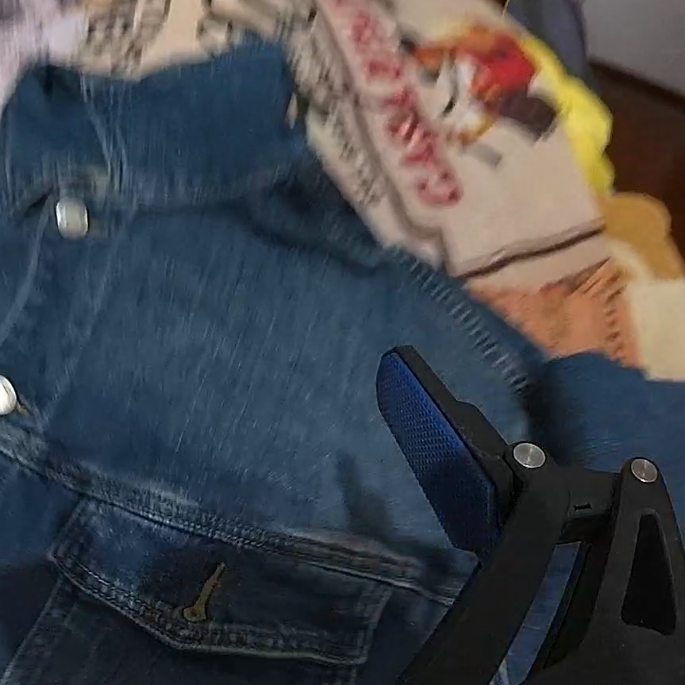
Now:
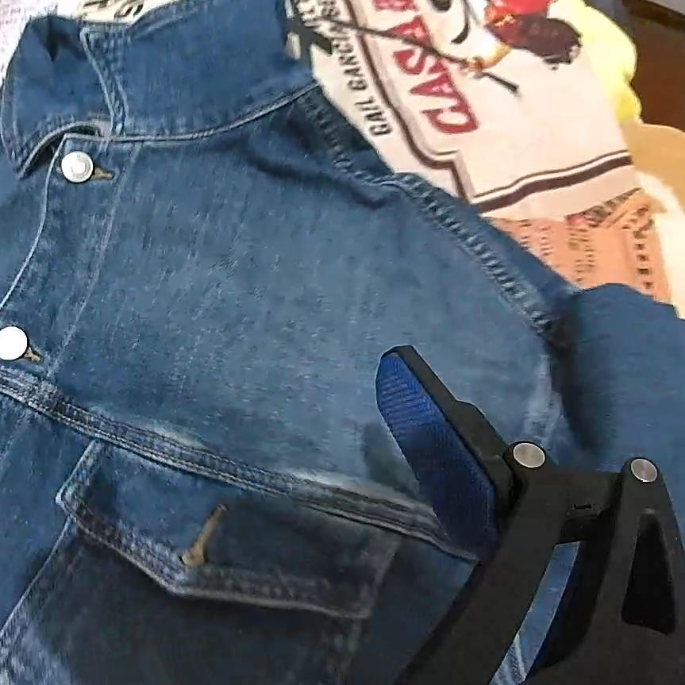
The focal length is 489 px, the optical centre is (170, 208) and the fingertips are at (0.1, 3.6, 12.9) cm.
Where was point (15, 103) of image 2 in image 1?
[9, 146]
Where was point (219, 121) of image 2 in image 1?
[220, 186]
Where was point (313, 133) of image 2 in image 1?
[312, 204]
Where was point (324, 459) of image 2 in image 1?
[318, 518]
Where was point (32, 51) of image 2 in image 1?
[28, 94]
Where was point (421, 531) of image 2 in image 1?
[410, 581]
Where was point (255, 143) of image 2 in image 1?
[254, 209]
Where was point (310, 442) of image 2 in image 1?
[305, 501]
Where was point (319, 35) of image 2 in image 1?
[315, 100]
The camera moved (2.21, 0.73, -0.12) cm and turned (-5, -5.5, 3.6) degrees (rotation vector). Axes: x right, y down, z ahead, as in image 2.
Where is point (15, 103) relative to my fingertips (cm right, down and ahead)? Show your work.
Same point in image 1: (9, 146)
Lens distortion: small
With the camera's turn undone = (9, 146) rotated by (5, 5.5, -3.6) degrees = (53, 113)
Shift in x = 53 - 15 = 38 px
Pixels from centre = 53 - 170 = -117 px
Depth = (focal length · move right - pixels from centre · move ahead) / shift = (489 · 2.21 - (-117) · (-0.12)) / 38 = (1080.69 - 14.04) / 38 = 1066.65 / 38 = 28.1 cm
Right of the camera ≈ -9.4 cm
Down from the camera ≈ -6.4 cm
From the fingertips = (right, down, depth) - fingertips = (-9.4, -6.4, 28.1) - (0.1, 3.6, 12.9) = (-9.5, -10.0, 15.2) cm
Would closing now pinch that exact spot? no
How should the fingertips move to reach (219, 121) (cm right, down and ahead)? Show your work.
Same point in image 1: (220, 186)
Lens distortion: small
With the camera's turn undone = (220, 186) rotated by (5, 5.5, -3.6) degrees = (266, 138)
Shift in x = 266 - 219 = 47 px
Pixels from centre = 266 - 170 = 96 px
Depth = (focal length · move right - pixels from centre · move ahead) / shift = (489 · 2.21 - 96 · (-0.12)) / 47 = (1080.69 - (-11.52)) / 47 = 1092.21 / 47 = 23.2 cm
Right of the camera = (x - centre x) · depth / focal length = (219 - 170) · 23.2 / 489 = 2.3 cm
Down from the camera = (y - centre y) · depth / focal length = (121 - 208) · 23.2 / 489 = -4.1 cm
From the fingertips = (right, down, depth) - fingertips = (2.3, -4.1, 23.2) - (0.1, 3.6, 12.9) = (2.2, -7.7, 10.3) cm
Would closing now pinch that exact spot? no
